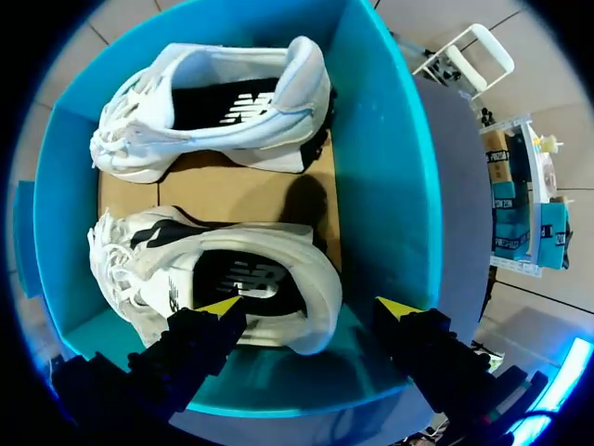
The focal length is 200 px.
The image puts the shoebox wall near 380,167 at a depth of 11.1cm.
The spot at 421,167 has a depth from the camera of 7.4cm.
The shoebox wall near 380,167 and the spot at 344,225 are 8.7cm apart.
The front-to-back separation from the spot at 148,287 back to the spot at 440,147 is 13.4cm.
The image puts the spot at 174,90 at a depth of 13.0cm.
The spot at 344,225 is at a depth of 19.0cm.
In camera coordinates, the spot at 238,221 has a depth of 19.2cm.
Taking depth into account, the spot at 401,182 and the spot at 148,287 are 16.5cm apart.
